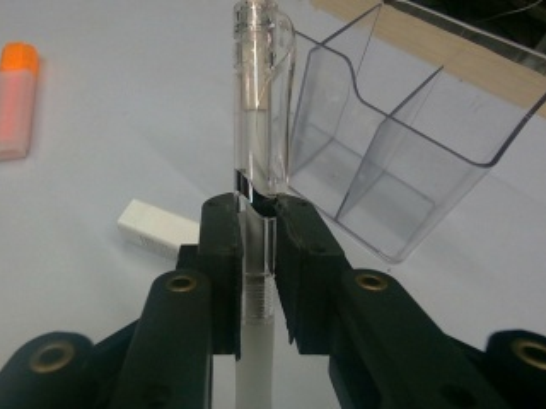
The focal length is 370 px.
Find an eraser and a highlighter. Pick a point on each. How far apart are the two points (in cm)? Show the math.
Eraser: pixel (157, 227), depth ~ 19.8 cm
Highlighter: pixel (14, 101), depth ~ 26.2 cm
Difference in the image plane ~ 14.2 cm
Depth difference = 26.2 - 19.8 = 6.4 cm
Total distance = sqrt(difference in the image plane**2 + depth difference**2) = sqrt(14.2**2 + 6.4**2) = 15.6 cm
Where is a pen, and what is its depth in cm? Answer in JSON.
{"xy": [258, 128], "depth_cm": 8.7}
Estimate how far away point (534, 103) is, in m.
0.160
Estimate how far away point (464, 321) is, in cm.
19.1
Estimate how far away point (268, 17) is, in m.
0.084
